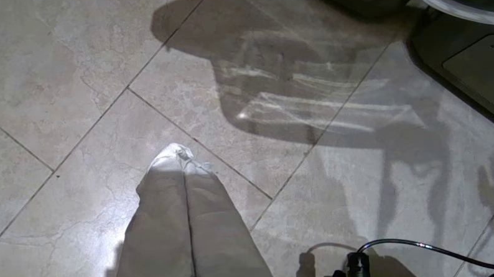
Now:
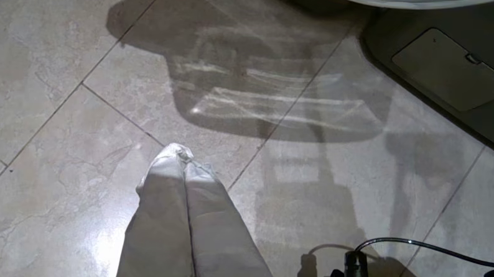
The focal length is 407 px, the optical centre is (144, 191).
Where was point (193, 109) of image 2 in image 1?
[240, 114]
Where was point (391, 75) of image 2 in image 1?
[439, 80]
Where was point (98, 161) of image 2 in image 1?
[145, 166]
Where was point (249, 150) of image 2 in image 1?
[295, 156]
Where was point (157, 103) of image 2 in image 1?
[204, 108]
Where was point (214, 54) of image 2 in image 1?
[260, 58]
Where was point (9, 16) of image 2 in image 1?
[53, 19]
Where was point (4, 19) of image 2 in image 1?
[48, 22]
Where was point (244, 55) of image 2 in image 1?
[290, 60]
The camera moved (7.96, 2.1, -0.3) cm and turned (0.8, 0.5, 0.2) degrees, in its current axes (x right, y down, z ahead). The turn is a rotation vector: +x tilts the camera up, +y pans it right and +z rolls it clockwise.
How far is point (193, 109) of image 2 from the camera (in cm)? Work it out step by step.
Match in image 1: (240, 114)
Lens distortion: small
With the camera's turn undone = (240, 114) rotated by (-0.8, -0.5, -0.2) degrees = (236, 120)
Shift in x = 236 − 193 = 43 px
Pixels from centre = 236 − 144 = 92 px
Depth = (focal length × move right − pixels from centre × move ahead) ÷ shift = (407 × 7.96 − 92 × (-0.3)) ÷ 43 = (3239.72 − (-27.6)) ÷ 43 = 3267.32 ÷ 43 = 76.0 cm
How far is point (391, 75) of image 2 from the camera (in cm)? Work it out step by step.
Match in image 1: (439, 80)
Lens distortion: too large to triangulate
Estimated depth ≈ 78.5 cm
